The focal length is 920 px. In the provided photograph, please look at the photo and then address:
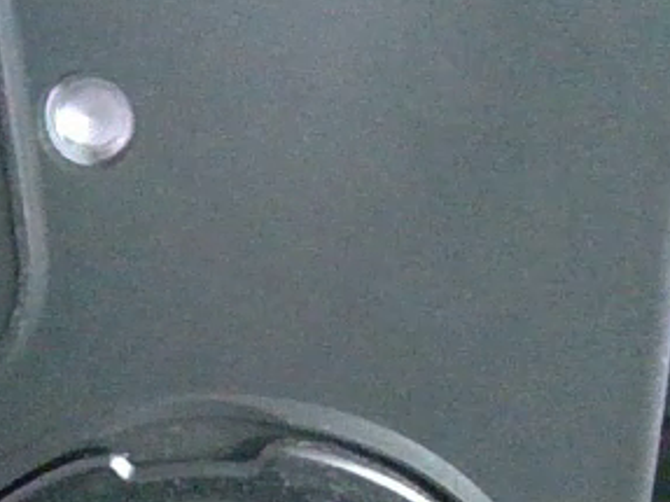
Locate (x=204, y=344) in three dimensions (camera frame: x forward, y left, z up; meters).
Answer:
(0.071, 0.010, -0.007)

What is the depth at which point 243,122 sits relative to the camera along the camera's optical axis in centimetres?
6.8

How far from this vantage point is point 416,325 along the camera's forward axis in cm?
7.3

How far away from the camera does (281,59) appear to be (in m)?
0.067

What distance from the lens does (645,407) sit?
76 millimetres

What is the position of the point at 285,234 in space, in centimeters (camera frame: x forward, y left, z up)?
(7.0, 0.4, 0.1)

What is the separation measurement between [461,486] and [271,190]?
0.094ft

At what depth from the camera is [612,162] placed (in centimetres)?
7.1

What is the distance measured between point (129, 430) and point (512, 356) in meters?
0.031

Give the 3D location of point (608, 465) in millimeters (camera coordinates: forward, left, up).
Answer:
(77, -22, -18)

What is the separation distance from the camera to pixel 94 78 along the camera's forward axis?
6.6 centimetres

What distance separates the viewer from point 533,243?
7.2cm

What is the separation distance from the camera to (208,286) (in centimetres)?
7.0

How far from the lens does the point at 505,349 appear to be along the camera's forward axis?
0.074 m

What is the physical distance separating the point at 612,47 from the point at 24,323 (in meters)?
0.047

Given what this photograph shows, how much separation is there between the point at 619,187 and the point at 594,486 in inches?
0.97
